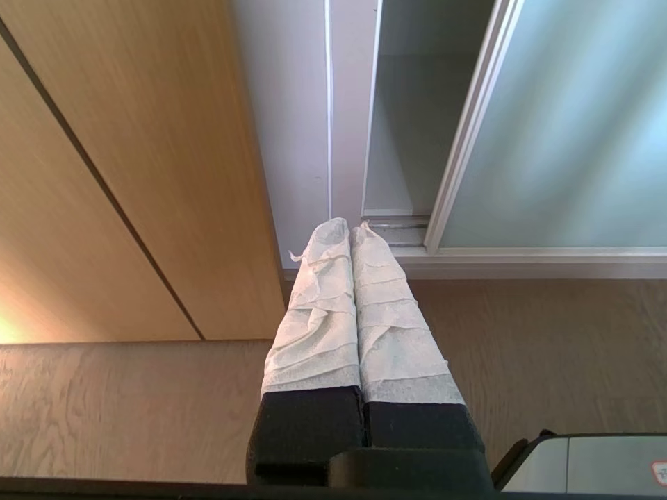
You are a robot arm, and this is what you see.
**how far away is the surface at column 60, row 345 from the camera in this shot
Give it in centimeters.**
78.6 cm

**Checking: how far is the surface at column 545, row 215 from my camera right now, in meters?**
0.757 m

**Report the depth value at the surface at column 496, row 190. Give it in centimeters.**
70.0 cm

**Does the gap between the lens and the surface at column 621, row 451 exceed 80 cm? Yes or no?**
no

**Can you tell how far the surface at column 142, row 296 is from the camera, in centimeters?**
62.9 cm

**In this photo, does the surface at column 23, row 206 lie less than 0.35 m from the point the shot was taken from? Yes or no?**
no

